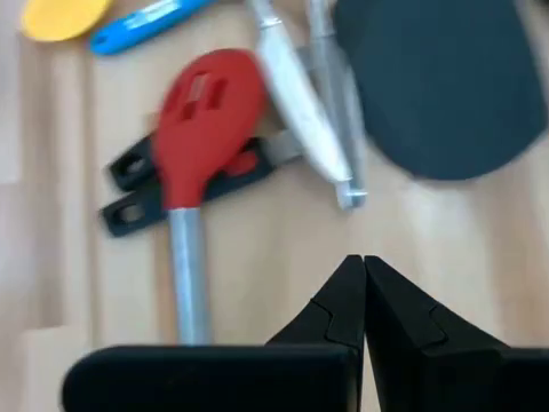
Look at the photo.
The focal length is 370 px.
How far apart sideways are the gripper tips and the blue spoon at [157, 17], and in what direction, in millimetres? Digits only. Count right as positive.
-130
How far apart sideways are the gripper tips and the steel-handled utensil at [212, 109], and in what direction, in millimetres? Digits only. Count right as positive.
-75
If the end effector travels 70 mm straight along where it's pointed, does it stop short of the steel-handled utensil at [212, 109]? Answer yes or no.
yes
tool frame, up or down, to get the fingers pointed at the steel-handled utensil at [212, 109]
up
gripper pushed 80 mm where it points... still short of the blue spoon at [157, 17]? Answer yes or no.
yes
